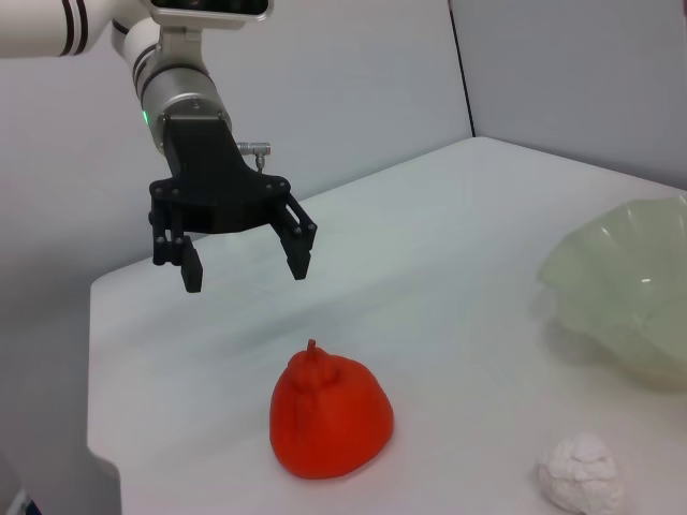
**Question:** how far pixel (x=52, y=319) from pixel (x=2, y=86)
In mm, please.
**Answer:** 302 millimetres.

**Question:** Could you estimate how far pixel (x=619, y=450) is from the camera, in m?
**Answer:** 0.379 metres.

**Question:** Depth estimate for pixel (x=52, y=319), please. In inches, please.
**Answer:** 34.4 inches.

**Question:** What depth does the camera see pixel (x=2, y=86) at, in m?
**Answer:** 0.762 metres.

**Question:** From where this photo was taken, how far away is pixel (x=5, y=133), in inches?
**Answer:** 30.7 inches.

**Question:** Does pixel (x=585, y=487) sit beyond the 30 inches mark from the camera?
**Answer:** No.

